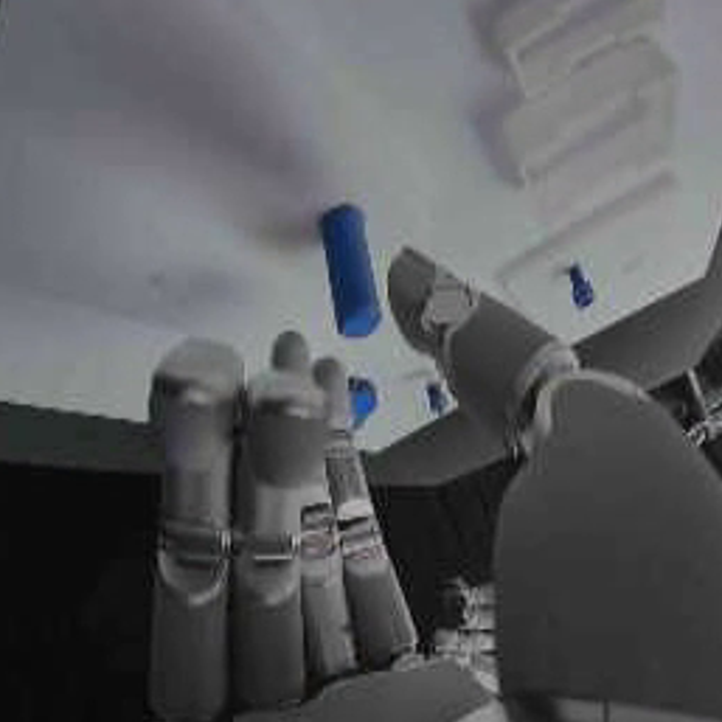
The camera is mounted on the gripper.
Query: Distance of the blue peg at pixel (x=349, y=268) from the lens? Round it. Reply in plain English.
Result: The blue peg at pixel (x=349, y=268) lies at roughly 14 centimetres from the camera.
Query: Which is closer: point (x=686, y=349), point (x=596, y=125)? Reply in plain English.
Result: For point (x=686, y=349) versus point (x=596, y=125), closer to the camera is point (x=596, y=125).
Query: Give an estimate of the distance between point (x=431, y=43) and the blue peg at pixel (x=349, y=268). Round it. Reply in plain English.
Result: Taking depth into account, point (x=431, y=43) and the blue peg at pixel (x=349, y=268) are 7 centimetres apart.
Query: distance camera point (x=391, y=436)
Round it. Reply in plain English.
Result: The camera sees point (x=391, y=436) at a depth of 42 centimetres.
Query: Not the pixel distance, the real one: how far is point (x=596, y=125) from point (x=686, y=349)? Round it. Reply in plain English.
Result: Going straight from point (x=596, y=125) to point (x=686, y=349) covers 49 centimetres.
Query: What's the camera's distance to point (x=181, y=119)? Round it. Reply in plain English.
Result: As far as I can tell, point (x=181, y=119) is 11 centimetres from the camera.
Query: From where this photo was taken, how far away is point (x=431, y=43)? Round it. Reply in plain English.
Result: Point (x=431, y=43) sits 10 centimetres from the camera.
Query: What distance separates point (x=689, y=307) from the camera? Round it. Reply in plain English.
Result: Seen from the camera, point (x=689, y=307) lies at a depth of 31 centimetres.
